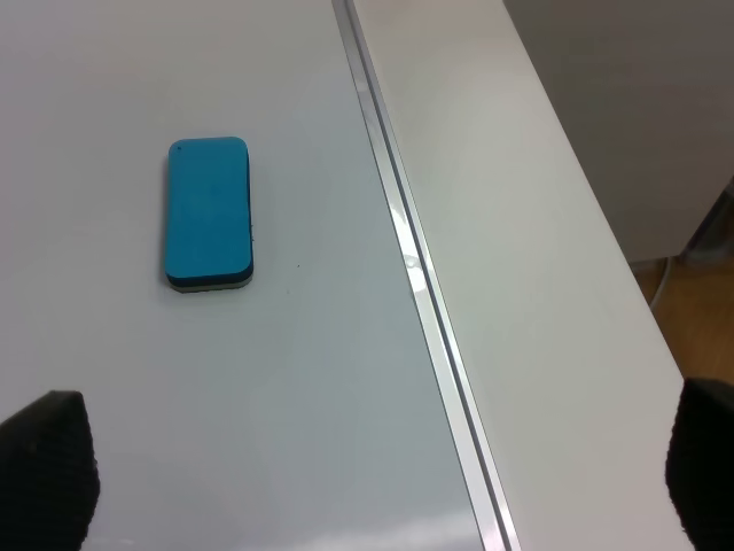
> How far forward until the jaws are level with the whiteboard at pixel (266, 416)? A rough figure will do.
8 inches.
> What lateral offset separates the whiteboard at pixel (266, 416) from the gripper's fingertips? A rough figure will do.
2 inches left.
